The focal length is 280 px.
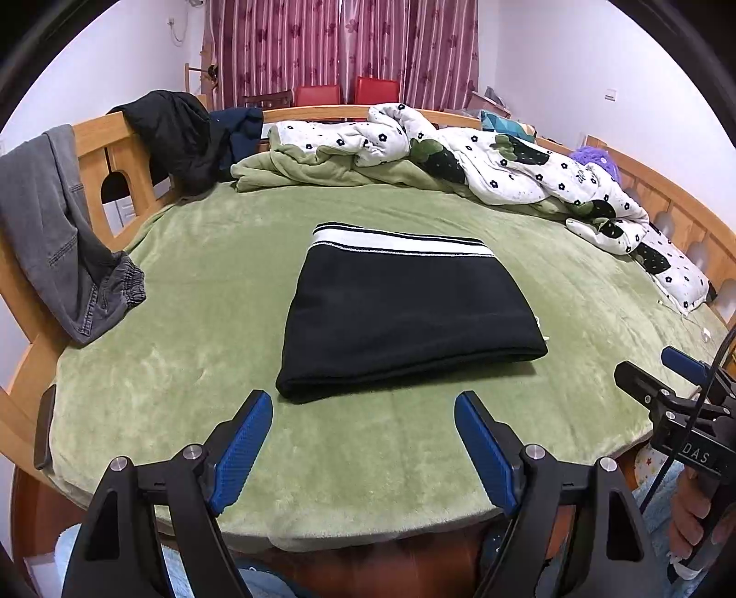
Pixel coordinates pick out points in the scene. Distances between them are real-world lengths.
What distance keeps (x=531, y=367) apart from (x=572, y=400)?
79mm

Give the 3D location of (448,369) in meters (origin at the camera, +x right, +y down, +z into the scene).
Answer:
(0.104, 0.062, 0.330)

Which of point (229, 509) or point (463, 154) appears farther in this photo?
point (463, 154)

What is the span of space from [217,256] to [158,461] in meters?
0.412

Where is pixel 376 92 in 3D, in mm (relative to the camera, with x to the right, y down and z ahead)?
(108, -1769, 1690)

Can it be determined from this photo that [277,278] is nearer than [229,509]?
No

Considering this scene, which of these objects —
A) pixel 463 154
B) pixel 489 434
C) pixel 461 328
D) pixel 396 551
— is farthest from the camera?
pixel 463 154

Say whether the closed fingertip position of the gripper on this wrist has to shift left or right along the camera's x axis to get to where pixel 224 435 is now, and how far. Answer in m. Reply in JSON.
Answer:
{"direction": "left", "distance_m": 0.046}

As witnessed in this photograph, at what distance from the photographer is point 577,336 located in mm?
377

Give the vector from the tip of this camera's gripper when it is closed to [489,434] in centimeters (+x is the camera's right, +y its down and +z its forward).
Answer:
(4.4, 0.5, -4.5)

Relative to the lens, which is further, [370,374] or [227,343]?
[227,343]

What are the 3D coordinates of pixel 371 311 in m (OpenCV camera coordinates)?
(0.010, -0.009, 0.339)

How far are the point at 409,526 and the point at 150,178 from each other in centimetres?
101.8

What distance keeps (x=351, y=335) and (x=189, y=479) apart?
25.7cm

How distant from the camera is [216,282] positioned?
1.467 feet

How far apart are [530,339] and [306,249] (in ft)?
1.371

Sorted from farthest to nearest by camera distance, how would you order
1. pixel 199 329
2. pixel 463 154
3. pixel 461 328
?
pixel 463 154
pixel 199 329
pixel 461 328

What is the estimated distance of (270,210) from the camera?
675mm

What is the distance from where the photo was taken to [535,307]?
1.398 feet

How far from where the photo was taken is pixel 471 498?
0.711ft

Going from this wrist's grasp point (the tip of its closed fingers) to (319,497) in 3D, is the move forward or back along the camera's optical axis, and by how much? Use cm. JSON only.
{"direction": "forward", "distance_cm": 8.7}

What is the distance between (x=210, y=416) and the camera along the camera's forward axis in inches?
10.45

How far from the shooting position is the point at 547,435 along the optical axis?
0.260 meters

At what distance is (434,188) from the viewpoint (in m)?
0.812

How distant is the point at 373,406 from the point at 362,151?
2.481 ft

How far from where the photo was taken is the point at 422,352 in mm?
297

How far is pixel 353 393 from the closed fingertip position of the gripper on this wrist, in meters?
0.178
